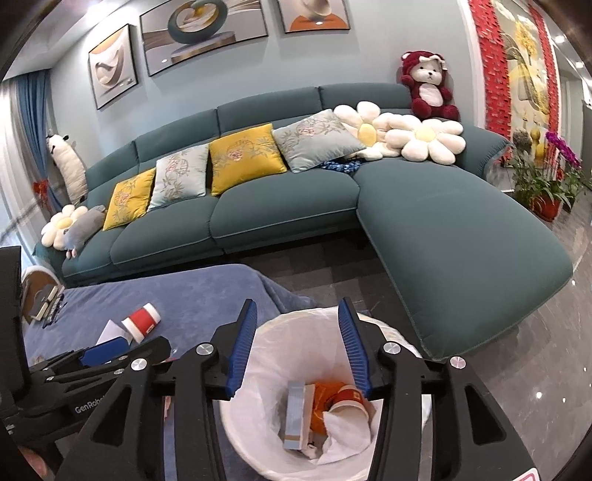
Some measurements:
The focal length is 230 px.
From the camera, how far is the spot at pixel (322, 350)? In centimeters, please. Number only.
36
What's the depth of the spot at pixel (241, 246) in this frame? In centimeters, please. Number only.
107
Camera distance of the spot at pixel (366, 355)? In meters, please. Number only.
0.08
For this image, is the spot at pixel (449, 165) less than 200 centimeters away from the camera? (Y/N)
Y
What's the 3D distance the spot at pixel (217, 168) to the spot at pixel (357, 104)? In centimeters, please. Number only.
102
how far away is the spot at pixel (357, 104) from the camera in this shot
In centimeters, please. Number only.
130
